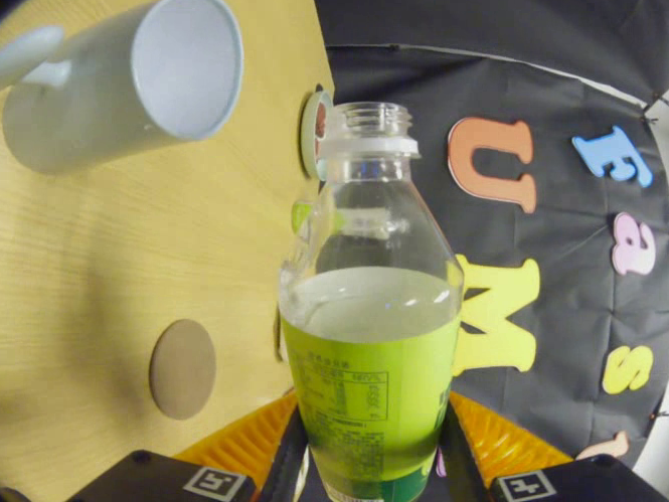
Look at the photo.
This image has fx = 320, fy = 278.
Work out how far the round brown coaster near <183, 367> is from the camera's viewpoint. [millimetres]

303

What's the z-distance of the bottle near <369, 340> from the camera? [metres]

0.09

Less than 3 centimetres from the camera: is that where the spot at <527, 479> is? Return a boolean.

false

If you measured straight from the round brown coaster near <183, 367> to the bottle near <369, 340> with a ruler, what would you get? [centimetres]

30

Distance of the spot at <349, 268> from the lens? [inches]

4

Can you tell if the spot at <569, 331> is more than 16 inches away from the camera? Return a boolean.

true

